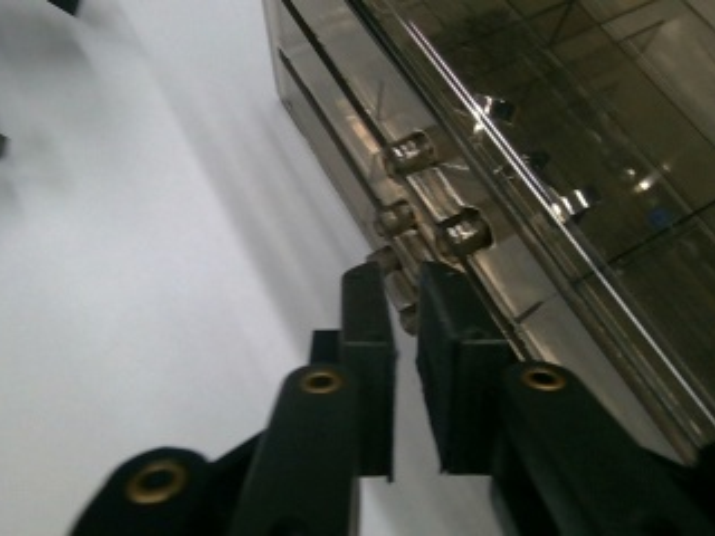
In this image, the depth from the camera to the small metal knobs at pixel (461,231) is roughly 0.097 m.
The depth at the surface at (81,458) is 0.177 m.
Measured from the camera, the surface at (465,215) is 0.098 m away.
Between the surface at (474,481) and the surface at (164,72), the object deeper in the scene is the surface at (164,72).
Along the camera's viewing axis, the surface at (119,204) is 0.216 m out.
